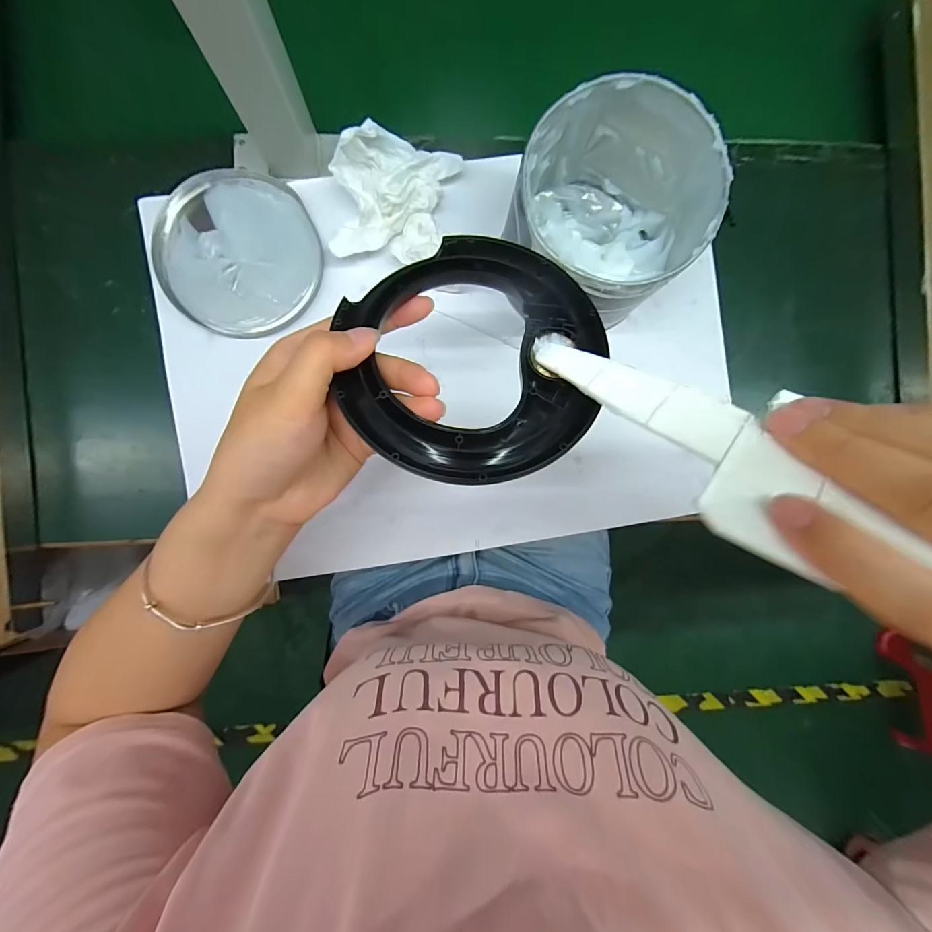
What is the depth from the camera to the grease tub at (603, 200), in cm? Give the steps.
Edge pixels: (697, 96), (553, 261)
Physical span across the line of sight ≈ 15.8 cm
Apparent span = √((697 − 553)² + (261 − 96)²) = 219 px
Focal length ≈ 390 px
Depth = focal length × physical span ÷ apparent span = 390 × 15.8 ÷ 219 = 28.1 cm
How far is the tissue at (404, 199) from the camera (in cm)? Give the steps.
Edge pixels: (369, 118), (369, 252)
Physical span across the line of sight ≈ 10.5 cm
Apparent span = 252 − 118 = 134 px
Depth = focal length × physical span ÷ apparent span = 390 × 10.5 ÷ 134 = 30.6 cm
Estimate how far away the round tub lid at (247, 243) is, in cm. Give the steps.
Edge pixels: (150, 253), (323, 253)
Physical span across the line of sight ≈ 14.0 cm
Apparent span = 323 − 150 = 173 px
Depth = focal length × physical span ÷ apparent span = 390 × 14.0 ÷ 173 = 31.6 cm
